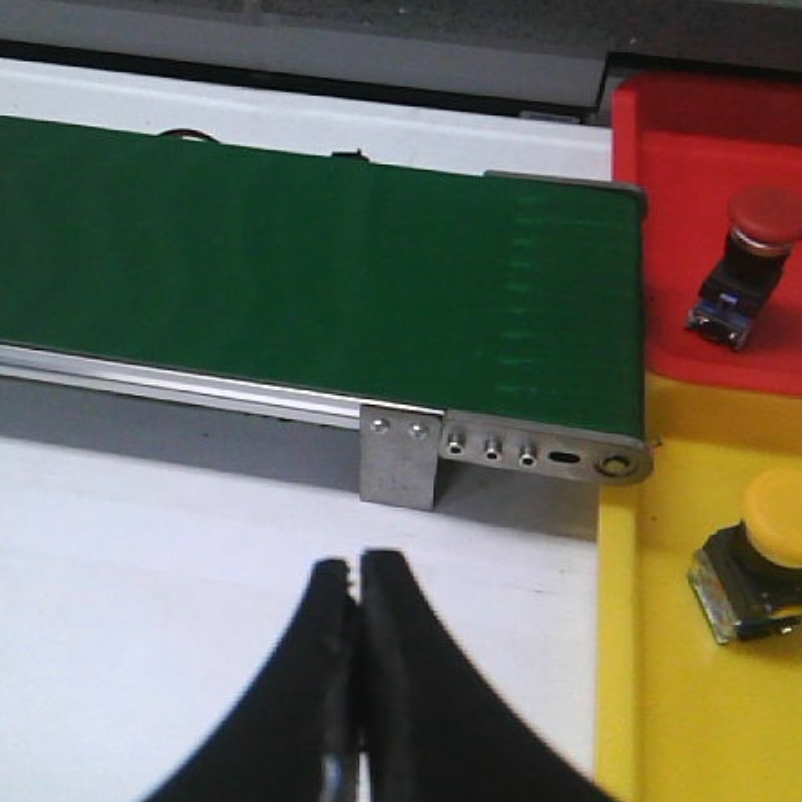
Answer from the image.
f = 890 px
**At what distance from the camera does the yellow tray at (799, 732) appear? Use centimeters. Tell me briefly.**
33.3 centimetres, roughly.

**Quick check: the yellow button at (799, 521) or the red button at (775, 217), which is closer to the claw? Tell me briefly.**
The yellow button — that one's closer.

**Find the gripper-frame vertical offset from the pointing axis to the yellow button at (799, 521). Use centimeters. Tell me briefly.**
The gripper should go 8.0 centimetres down.

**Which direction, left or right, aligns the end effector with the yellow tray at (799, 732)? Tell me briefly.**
Right, as far as I can tell.

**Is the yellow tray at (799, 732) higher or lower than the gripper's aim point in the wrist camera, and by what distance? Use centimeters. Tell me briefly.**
That's 16.7 centimetres down, gripper frame.

